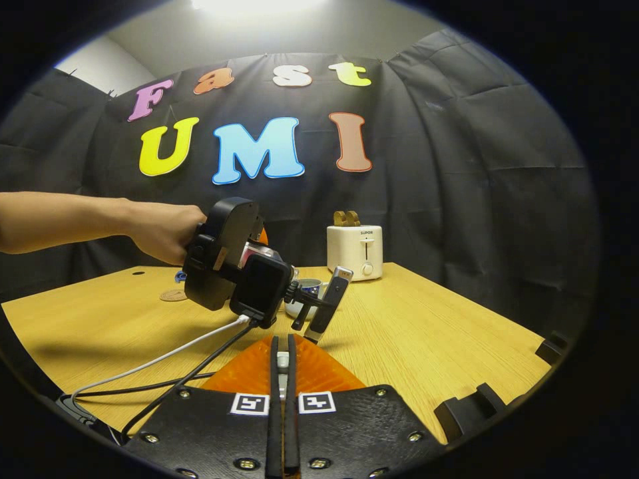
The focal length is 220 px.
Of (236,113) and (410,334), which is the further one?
(236,113)

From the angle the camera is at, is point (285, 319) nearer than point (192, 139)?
Yes

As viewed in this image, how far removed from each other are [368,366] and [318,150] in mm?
731

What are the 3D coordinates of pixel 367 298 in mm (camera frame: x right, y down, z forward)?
(103, 136, 421)

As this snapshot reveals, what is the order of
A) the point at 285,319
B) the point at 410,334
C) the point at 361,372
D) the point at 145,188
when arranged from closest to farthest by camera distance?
the point at 361,372 < the point at 410,334 < the point at 285,319 < the point at 145,188

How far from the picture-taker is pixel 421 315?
312 mm

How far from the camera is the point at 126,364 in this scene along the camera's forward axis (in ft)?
0.43

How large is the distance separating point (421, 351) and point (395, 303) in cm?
17.6

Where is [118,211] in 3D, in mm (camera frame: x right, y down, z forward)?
(-191, -33, 136)

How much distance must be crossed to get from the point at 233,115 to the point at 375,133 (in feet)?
1.87

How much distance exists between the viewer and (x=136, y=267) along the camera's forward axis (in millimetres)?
666

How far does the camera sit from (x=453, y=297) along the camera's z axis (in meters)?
0.36

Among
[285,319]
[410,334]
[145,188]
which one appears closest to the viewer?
[410,334]

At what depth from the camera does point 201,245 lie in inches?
6.43

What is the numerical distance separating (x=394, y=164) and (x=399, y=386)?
0.77 m

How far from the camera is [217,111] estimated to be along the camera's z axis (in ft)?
2.20

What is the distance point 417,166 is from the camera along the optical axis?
2.275 feet

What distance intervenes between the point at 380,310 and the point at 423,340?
125 mm

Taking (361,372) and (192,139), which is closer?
(361,372)

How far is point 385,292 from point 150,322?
0.48 m

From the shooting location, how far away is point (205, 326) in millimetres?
279

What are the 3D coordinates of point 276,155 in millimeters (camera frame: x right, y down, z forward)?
(-141, -341, 693)

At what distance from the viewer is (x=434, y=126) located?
0.62m
